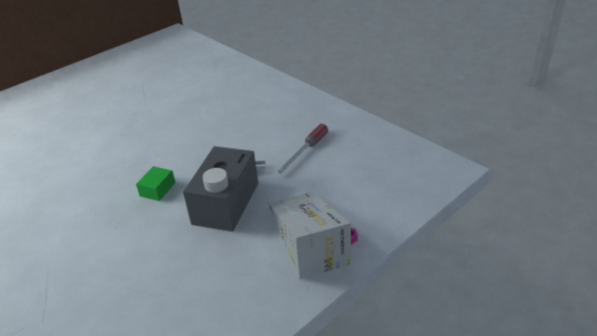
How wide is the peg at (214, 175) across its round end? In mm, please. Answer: ~30 mm
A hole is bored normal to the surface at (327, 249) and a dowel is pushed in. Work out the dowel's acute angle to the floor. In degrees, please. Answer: ~0 degrees
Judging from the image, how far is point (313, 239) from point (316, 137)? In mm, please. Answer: ~267 mm
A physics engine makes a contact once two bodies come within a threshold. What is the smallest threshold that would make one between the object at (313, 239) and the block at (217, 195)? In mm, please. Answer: ~28 mm
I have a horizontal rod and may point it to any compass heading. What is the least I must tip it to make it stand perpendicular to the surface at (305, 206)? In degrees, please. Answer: ~64 degrees
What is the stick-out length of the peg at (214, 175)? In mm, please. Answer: ~16 mm
